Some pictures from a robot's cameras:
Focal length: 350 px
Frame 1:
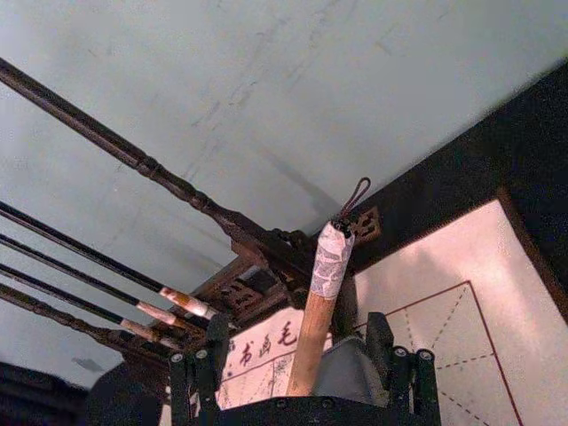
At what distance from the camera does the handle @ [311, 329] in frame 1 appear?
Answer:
The distance from the camera to the handle @ [311, 329] in frame 1 is 16.5 centimetres.
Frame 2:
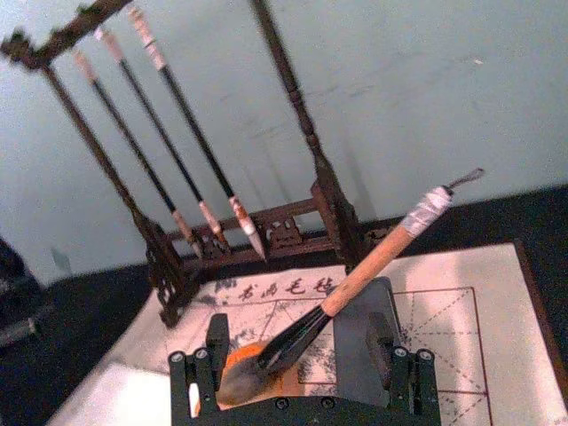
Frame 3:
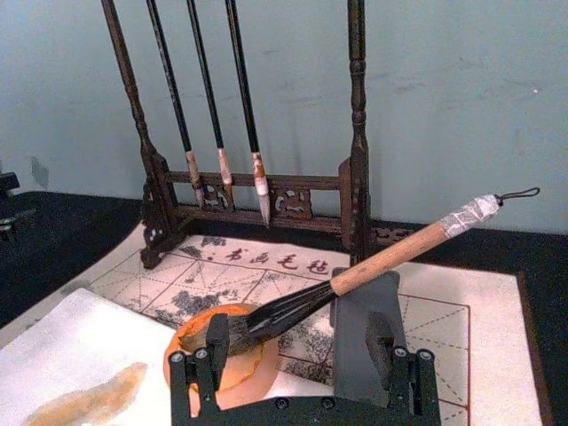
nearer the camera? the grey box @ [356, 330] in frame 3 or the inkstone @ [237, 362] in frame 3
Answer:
Out of the grey box @ [356, 330] in frame 3 and the inkstone @ [237, 362] in frame 3, closest to the camera is the grey box.
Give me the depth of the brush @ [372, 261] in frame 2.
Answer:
The brush @ [372, 261] in frame 2 is at a depth of 23.3 centimetres.
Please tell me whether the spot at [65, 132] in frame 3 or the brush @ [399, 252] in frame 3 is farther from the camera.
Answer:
Between the spot at [65, 132] in frame 3 and the brush @ [399, 252] in frame 3, the greater distance from the camera belongs to the spot at [65, 132] in frame 3.
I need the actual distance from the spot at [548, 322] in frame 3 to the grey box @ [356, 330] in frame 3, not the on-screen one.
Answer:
The spot at [548, 322] in frame 3 and the grey box @ [356, 330] in frame 3 sit about 17.8 centimetres from each other.
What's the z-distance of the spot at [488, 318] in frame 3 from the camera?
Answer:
The camera is separated from the spot at [488, 318] in frame 3 by 28.9 centimetres.
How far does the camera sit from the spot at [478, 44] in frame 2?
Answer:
Seen from the camera, the spot at [478, 44] in frame 2 lies at a depth of 33.6 centimetres.
